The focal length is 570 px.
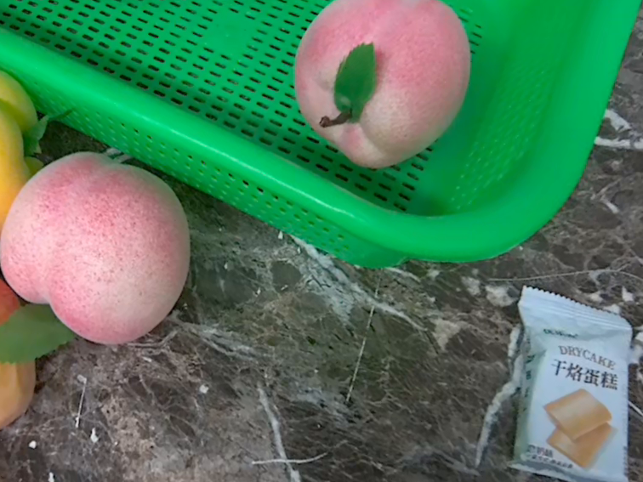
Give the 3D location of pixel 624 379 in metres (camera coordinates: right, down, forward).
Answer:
(0.137, 0.062, 0.290)

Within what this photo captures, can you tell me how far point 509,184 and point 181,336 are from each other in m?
0.16

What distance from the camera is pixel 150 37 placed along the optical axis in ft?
1.15

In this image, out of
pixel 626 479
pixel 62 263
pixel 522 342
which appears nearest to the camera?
pixel 62 263

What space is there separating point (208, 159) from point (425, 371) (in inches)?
5.93

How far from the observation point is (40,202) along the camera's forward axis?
0.22m

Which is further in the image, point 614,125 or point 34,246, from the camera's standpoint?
point 614,125

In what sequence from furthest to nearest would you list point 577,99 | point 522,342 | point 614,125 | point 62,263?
point 614,125 → point 522,342 → point 577,99 → point 62,263

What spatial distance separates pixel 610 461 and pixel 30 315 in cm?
26.0

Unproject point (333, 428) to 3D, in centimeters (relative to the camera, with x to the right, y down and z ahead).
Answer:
(0.4, 8.5, 27.4)

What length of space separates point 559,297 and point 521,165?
0.09 m

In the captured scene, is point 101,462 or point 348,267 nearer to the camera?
point 101,462

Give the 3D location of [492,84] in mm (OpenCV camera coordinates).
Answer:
(94, -82, 359)

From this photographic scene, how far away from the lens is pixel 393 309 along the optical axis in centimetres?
30.4

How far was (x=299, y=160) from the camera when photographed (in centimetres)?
32.8

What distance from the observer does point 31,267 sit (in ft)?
0.72

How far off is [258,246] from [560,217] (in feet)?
0.54

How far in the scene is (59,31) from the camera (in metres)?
0.34

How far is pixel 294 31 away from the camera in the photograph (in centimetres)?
36.6

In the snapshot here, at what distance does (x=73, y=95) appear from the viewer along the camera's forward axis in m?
0.22

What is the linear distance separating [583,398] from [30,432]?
0.26m

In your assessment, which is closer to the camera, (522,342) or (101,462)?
(101,462)

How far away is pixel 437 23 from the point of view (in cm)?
27.7
